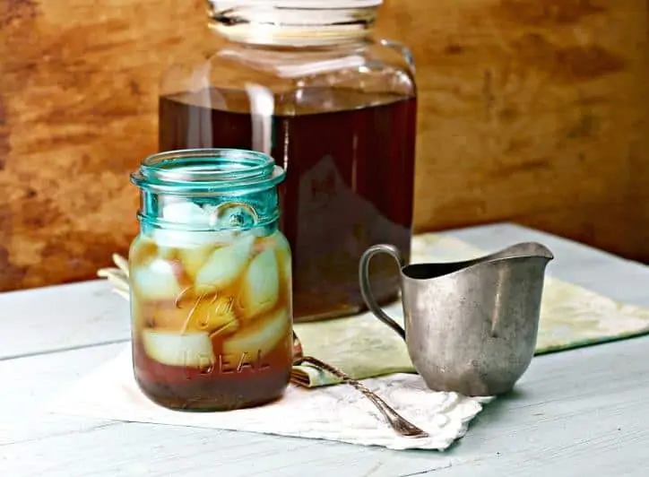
Q: Give an estimate of the overall length of the glass jar of tea @ <210, 281>. Answer in mm. No need to be exact. Write numbers in words.
A: one hundred thirty-one millimetres
Q: Give an estimate of the overall length of the ice cube @ <178, 348>. Answer in mm. No need to be exact. Write numbers in words.
A: thirty-seven millimetres
Q: Give an estimate of the overall length of the mason jar lip @ <208, 171>. Answer in mm. No need to be exact. Write numbers in words.
A: seventy-eight millimetres
Q: gripper aperture needed for the metal creamer pitcher @ <468, 316> (mm)? No need to be exact. Write numbers in words.
A: eighty-seven millimetres
Q: With the gripper opened to 100 millimetres, will the glass jar of tea @ <210, 281> fit between the fingers?
A: yes
Q: If I drew a straight line from the mason jar lip @ <208, 171> to the glass jar of tea @ <210, 281>, how long would it be (mm)? No need to be exact. Write numbers in words.
A: fifty-eight millimetres
